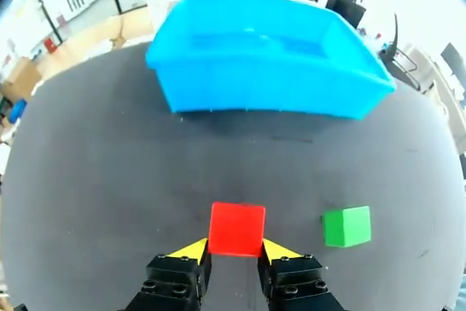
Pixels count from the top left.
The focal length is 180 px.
Operator: Looking at the picture, what's the actual width of the red cube? (Unit: meters) Tell me briefly.
Robot: Something like 0.036 meters.
Operator: camera to the tabletop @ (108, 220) distance pls
(Unit: meters) Tell me briefly.
Robot: 0.130 meters or so.
Operator: Please report the distance between the lens and the blue plastic box. (Unit: meters) Tell me briefly.
Robot: Depth: 0.143 meters.
Operator: Tell me the distance from the viewpoint to the red cube. (Unit: meters) Answer in a sentence.
Robot: It's roughly 0.111 meters from the lens.
